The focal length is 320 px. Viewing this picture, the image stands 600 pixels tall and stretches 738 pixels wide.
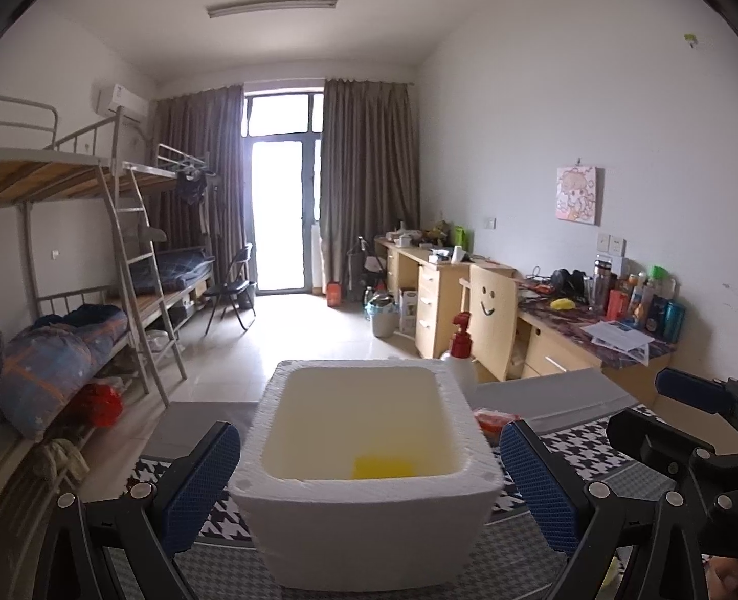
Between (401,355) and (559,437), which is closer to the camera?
(559,437)

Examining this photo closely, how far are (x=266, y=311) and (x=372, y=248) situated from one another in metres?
1.377

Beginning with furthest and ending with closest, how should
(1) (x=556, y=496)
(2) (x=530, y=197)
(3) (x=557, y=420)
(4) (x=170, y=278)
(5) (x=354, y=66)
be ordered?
1. (5) (x=354, y=66)
2. (4) (x=170, y=278)
3. (2) (x=530, y=197)
4. (3) (x=557, y=420)
5. (1) (x=556, y=496)

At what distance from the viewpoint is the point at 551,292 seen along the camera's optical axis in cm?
125.6

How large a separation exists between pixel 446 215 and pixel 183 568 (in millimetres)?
3160

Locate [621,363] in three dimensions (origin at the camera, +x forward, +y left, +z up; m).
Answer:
(0.637, -0.683, -0.152)

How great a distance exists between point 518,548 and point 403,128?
13.192ft

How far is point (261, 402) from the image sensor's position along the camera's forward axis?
0.787 ft

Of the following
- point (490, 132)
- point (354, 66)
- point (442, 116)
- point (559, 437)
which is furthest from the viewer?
point (354, 66)

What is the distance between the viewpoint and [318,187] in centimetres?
362.6

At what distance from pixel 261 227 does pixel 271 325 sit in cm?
142.2

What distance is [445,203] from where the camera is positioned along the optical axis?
9.795ft

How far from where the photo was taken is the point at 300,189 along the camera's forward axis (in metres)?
3.628

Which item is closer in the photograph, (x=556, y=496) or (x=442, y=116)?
(x=556, y=496)

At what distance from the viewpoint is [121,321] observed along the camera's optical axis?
1.408 meters

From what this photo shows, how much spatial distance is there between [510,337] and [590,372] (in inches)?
19.54

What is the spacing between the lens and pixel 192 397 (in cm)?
168.0

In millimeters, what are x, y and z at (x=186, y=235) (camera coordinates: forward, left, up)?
(3307, 2194, 828)

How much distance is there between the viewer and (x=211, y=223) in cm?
320.0

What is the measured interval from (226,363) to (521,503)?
2.226 m

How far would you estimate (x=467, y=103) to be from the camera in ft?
7.486

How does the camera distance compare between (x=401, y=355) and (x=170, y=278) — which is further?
(x=170, y=278)

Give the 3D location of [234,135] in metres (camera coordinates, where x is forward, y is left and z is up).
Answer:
(3.125, 1.567, 1.979)
